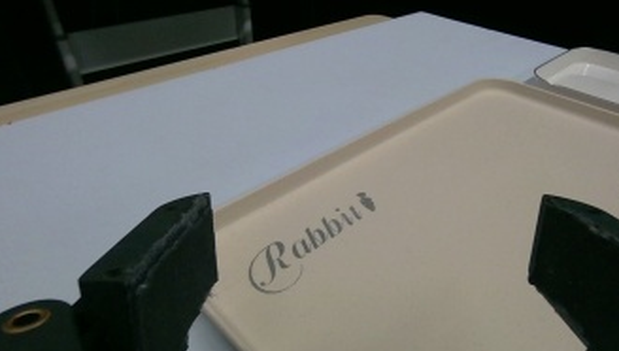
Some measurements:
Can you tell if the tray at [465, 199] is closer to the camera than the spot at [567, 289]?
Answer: Nope
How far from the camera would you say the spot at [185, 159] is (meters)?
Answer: It's about 0.326 m away.
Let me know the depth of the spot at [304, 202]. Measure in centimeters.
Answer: Approximately 27.6 cm.
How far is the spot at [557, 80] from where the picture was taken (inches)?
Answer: Roughly 17.9 in.
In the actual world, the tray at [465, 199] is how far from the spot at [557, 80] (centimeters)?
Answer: Roughly 28.0 cm in a straight line.
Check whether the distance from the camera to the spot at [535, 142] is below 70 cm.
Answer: Yep
